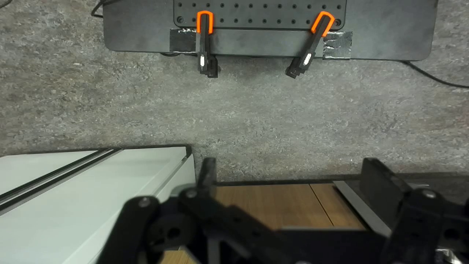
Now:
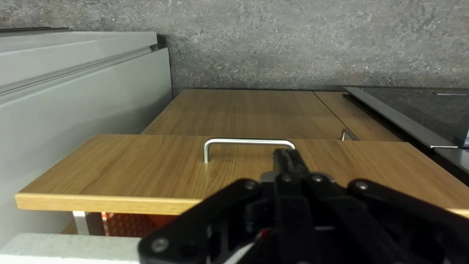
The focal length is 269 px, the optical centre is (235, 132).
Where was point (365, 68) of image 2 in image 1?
[350, 160]
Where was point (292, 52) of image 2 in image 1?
[290, 152]
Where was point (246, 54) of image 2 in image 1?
[254, 154]
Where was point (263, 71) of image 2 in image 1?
[269, 167]
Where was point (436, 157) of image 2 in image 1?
hidden
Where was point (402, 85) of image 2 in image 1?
hidden
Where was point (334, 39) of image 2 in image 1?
[322, 140]
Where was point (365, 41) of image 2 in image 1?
[346, 140]
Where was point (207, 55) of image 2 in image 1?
[223, 157]
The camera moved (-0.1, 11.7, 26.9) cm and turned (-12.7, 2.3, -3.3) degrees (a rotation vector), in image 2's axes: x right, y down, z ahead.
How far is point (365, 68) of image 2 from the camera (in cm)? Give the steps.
Same point in image 1: (350, 160)
Lens distortion: small
Without the rotation = (350, 160) rotated by (12.7, -2.3, 3.3) degrees = (337, 106)
Shift in y = 106 − 68 = 38 px
Pixels from centre = 106 − 132 = -26 px
Depth = (focal length × move down − pixels from centre × move ahead) / shift = (269 × 11.7 − (-26) × 26.9) / 38 = (3147.3 − (-699.4)) / 38 = 3846.7 / 38 = 101.2 cm
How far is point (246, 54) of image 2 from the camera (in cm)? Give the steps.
Same point in image 1: (254, 154)
Lens distortion: small
Without the rotation = (254, 154) rotated by (12.7, -2.3, 3.3) degrees = (244, 95)
Shift in y = 95 − 54 = 41 px
Pixels from centre = 95 − 132 = -37 px
Depth = (focal length × move down − pixels from centre × move ahead) / shift = (269 × 11.7 − (-37) × 26.9) / 41 = (3147.3 − (-995.3)) / 41 = 4142.6 / 41 = 101.0 cm
